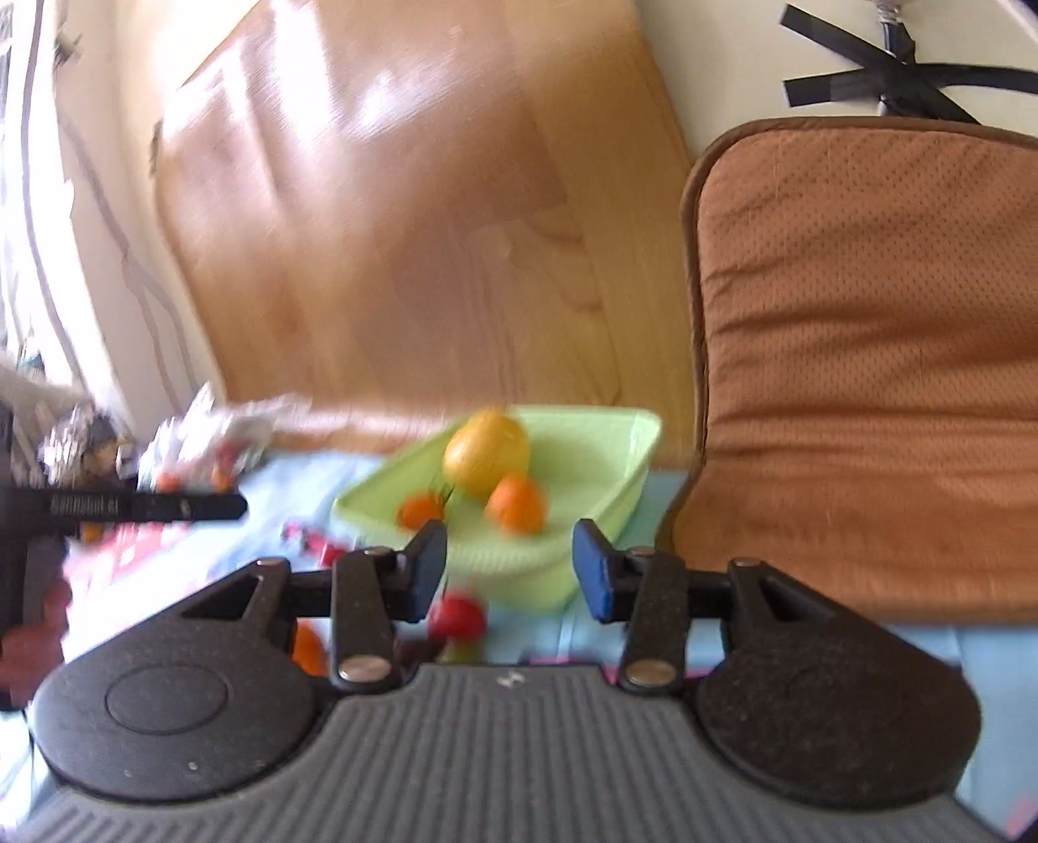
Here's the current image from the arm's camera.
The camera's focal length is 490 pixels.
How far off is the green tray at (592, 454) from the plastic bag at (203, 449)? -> 19 inches
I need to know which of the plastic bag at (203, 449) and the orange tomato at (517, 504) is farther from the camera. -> the plastic bag
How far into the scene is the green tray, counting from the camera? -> 13 inches
